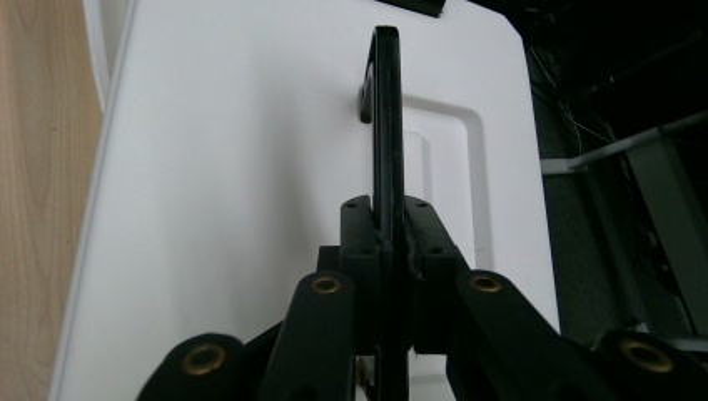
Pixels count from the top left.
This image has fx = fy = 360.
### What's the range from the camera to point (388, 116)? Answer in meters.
Roughly 0.10 m.

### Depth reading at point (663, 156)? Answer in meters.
Roughly 1.24 m.

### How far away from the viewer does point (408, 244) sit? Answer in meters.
About 0.09 m.

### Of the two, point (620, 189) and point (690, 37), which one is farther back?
Point (620, 189) is further.

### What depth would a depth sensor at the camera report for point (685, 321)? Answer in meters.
About 1.62 m.

